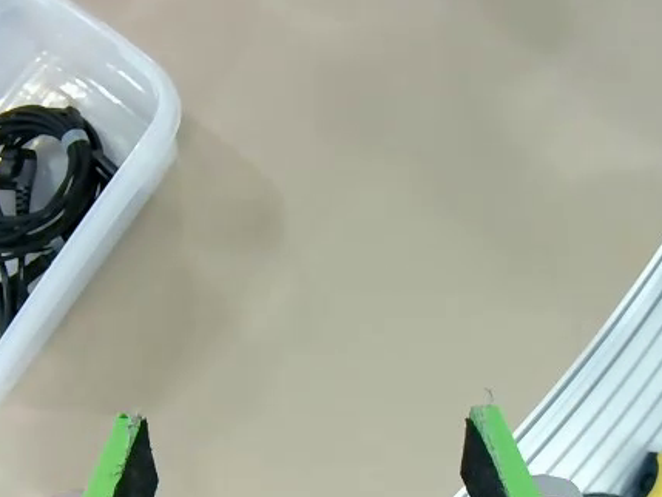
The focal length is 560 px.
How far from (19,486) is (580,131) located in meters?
0.601

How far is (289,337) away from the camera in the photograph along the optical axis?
43.9 cm

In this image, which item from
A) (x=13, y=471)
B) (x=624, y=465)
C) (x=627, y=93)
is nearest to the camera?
(x=13, y=471)

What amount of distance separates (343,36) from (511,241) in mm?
228

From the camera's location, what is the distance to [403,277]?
1.472ft

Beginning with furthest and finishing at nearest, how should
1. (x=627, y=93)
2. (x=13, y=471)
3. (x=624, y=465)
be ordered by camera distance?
1. (x=624, y=465)
2. (x=627, y=93)
3. (x=13, y=471)

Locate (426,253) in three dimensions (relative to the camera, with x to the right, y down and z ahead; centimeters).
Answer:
(7.8, 0.4, 45.2)

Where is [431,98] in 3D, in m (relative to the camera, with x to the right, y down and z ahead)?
(0.087, -0.130, 0.466)

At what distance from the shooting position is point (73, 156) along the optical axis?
38.0cm

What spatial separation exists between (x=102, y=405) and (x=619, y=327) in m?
0.568

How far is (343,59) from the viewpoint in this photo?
0.465 metres

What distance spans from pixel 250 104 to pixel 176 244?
0.434 feet

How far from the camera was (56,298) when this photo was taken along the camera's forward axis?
34.3cm

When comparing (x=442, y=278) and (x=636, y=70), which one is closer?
(x=442, y=278)

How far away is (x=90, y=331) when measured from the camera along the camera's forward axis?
0.430m

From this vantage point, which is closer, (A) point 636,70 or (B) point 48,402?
(B) point 48,402

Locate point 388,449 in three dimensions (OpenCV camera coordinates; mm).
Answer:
(47, 163, 434)

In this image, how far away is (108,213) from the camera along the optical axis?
0.338 m

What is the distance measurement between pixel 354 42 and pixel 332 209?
151 mm

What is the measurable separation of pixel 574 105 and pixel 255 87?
0.949ft

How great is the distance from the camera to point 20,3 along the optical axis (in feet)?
1.165

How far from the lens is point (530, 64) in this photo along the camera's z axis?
476mm
